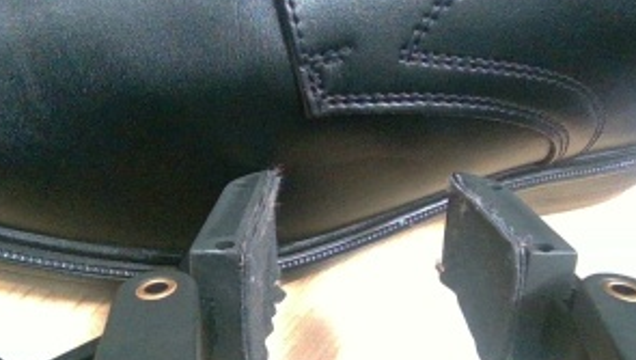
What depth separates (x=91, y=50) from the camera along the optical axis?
96mm

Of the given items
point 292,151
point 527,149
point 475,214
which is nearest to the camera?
point 475,214

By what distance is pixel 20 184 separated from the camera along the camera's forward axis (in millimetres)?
105

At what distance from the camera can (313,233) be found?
11.7 cm

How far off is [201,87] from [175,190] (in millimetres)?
23

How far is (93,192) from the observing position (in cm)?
10.9

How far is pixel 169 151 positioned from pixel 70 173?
2.3cm

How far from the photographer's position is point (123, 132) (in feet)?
0.336

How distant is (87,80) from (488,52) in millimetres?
91

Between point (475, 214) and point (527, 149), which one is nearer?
point (475, 214)

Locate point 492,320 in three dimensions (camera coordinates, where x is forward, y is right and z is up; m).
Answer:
(0.078, 0.030, -0.024)

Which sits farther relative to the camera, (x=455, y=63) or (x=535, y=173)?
(x=535, y=173)

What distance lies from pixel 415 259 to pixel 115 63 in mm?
98

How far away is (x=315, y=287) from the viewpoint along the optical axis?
0.123m

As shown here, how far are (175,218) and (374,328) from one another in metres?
0.066

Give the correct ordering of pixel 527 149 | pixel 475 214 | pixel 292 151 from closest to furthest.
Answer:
pixel 475 214, pixel 292 151, pixel 527 149

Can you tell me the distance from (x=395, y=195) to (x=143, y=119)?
0.063m

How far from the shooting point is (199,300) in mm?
65

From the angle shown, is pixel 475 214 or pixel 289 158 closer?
pixel 475 214

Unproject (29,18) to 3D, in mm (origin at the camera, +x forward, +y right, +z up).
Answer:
(96, -59, 33)

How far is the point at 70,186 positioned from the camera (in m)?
0.107

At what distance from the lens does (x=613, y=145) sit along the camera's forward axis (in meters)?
0.148

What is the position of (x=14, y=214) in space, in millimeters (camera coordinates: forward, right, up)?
(108, -71, -8)
